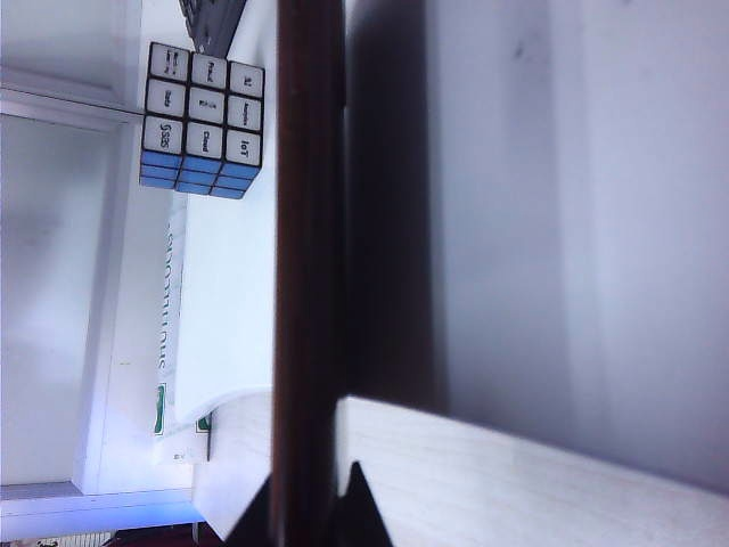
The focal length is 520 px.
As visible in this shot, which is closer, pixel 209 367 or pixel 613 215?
pixel 613 215

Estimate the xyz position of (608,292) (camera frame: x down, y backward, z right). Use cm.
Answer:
(0.3, -6.8, 3.1)

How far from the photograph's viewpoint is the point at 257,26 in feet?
1.029

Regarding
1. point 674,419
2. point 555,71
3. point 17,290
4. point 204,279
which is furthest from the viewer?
point 17,290

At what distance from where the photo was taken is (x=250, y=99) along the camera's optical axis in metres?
0.275

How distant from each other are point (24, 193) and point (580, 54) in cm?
88.3

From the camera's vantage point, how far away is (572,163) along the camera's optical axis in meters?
0.076

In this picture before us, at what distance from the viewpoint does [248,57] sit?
333 millimetres

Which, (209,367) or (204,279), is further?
(204,279)

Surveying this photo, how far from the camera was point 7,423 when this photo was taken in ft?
2.295

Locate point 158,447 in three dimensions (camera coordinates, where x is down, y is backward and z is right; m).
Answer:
(0.219, -0.651, -0.265)

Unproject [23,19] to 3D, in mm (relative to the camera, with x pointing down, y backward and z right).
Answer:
(-318, -651, -439)

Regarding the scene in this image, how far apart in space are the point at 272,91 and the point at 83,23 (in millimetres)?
554

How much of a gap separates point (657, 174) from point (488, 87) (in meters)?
0.042

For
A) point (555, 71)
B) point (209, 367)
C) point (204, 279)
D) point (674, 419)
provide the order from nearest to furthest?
point (674, 419)
point (555, 71)
point (209, 367)
point (204, 279)

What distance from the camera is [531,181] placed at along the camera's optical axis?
83mm

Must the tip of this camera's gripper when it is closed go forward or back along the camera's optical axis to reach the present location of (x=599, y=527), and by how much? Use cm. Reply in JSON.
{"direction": "forward", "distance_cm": 4.0}

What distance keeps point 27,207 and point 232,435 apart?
1.609 feet

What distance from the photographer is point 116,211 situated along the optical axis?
0.796 m

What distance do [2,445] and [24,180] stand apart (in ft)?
1.233

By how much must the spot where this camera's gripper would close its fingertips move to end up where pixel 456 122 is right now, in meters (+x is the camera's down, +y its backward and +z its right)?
(-0.067, -0.007, 0.026)

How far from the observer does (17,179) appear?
76.8cm

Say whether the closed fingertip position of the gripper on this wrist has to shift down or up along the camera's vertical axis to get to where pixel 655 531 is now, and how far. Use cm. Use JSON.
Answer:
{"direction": "down", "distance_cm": 2.4}

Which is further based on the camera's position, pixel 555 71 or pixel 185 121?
pixel 185 121

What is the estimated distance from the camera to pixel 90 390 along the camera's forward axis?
73.4cm

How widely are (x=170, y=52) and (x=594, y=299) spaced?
10.09 inches

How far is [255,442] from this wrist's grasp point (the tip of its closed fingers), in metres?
0.408
